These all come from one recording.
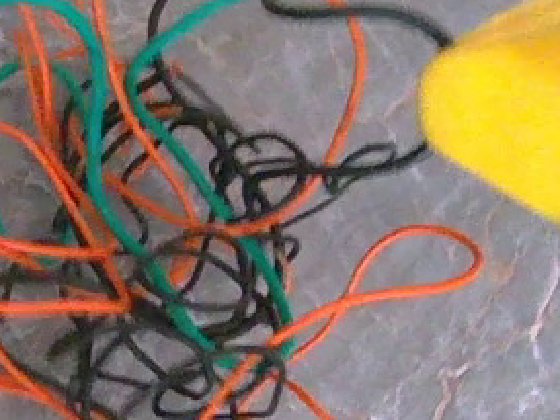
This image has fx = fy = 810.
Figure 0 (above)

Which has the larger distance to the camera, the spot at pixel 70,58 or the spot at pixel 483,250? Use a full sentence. Comparing how far the spot at pixel 70,58 and the spot at pixel 483,250 are from the camera, the farther is the spot at pixel 483,250.
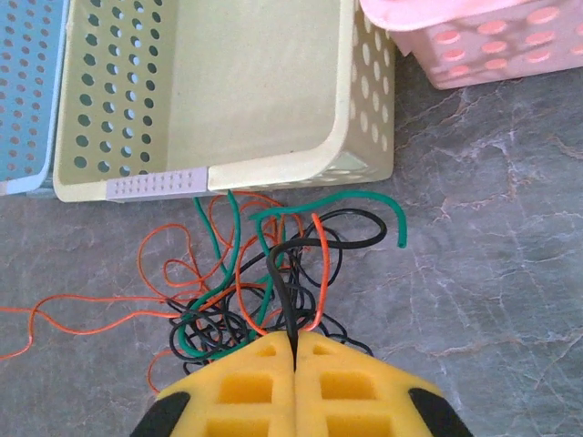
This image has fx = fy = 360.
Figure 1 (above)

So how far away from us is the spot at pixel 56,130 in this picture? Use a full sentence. The spot at pixel 56,130 lies at roughly 9.3 inches from the camera.
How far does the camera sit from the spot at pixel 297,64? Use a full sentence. The spot at pixel 297,64 appears at a camera distance of 9.1 inches.
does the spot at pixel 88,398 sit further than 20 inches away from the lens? No.
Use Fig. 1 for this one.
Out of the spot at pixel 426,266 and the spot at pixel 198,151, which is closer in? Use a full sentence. In the comparison between the spot at pixel 426,266 and the spot at pixel 198,151, the closer to the camera is the spot at pixel 426,266.
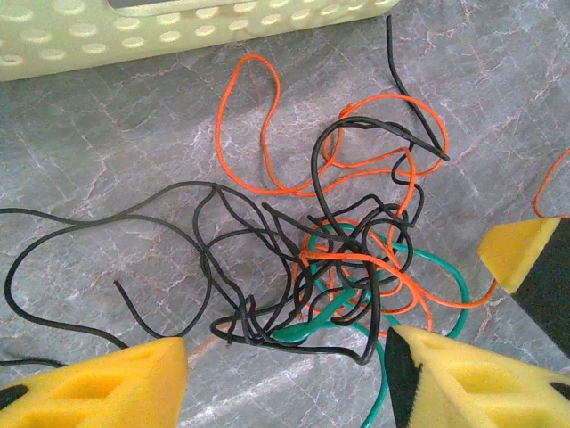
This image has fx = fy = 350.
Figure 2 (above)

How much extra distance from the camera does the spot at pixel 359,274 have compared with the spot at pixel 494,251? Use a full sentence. Compared with the spot at pixel 494,251, the spot at pixel 359,274 is farther from the lens by 1.0 inches.
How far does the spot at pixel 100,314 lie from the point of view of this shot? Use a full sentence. From where the picture was taken, the spot at pixel 100,314 is about 6.1 inches away.
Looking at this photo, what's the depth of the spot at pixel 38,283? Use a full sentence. The spot at pixel 38,283 sits 5.9 inches from the camera.
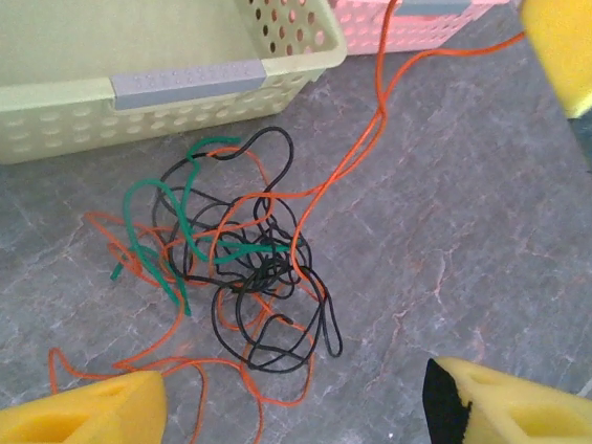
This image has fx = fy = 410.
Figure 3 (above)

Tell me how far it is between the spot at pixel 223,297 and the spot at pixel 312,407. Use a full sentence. The actual distance between the spot at pixel 223,297 and the spot at pixel 312,407 is close to 3.6 inches.
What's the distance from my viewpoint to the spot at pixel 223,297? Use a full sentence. The distance between the lens and the spot at pixel 223,297 is 10.2 inches.
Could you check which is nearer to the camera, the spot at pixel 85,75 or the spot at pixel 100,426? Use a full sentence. Comparing the spot at pixel 85,75 and the spot at pixel 100,426, the smaller distance from the camera belongs to the spot at pixel 100,426.
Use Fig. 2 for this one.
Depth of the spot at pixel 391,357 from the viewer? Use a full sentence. The image puts the spot at pixel 391,357 at a depth of 3.5 inches.
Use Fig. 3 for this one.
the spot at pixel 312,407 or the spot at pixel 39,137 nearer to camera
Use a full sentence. Depth-wise, of the spot at pixel 312,407 and the spot at pixel 39,137, the nearer is the spot at pixel 39,137.
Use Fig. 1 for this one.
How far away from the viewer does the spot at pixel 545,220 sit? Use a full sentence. The distance between the lens and the spot at pixel 545,220 is 6.1 inches.
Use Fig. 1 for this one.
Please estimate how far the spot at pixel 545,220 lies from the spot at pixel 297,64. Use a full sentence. The distance separating the spot at pixel 545,220 and the spot at pixel 297,64 is roughly 6.6 inches.
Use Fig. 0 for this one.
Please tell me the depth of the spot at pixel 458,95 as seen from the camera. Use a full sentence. The depth of the spot at pixel 458,95 is 5.7 inches.
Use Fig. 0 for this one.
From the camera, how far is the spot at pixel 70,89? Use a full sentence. The z-distance from the camera to the spot at pixel 70,89 is 8.1 inches.
